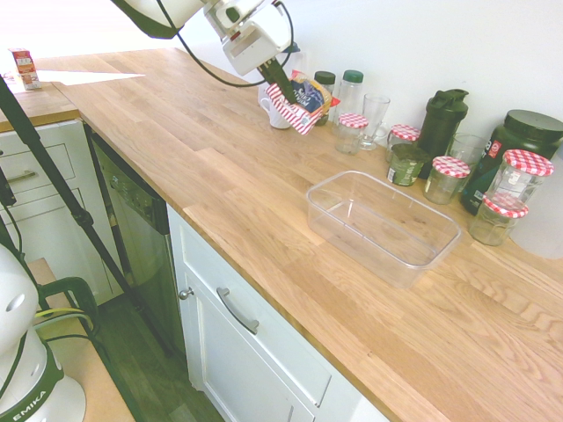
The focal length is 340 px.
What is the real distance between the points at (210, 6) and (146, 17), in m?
0.130
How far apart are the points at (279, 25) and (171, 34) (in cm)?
18.0
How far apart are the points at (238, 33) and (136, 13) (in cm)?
18.5
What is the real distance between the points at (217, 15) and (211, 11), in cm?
1.3
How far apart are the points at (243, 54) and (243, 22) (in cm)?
9.5
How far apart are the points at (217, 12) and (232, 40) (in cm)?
5.4
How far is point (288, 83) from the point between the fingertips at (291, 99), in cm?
3.3
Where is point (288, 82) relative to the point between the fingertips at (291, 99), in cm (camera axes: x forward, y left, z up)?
-2.3, 0.8, 2.8
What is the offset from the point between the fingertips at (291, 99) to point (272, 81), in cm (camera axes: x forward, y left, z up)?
-2.1, 4.0, 3.1
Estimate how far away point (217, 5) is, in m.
0.598
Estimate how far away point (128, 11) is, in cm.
50.2
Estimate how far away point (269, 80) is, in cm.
70.1
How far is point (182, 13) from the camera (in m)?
0.540
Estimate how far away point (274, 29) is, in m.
0.579
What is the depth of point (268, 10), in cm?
57.6
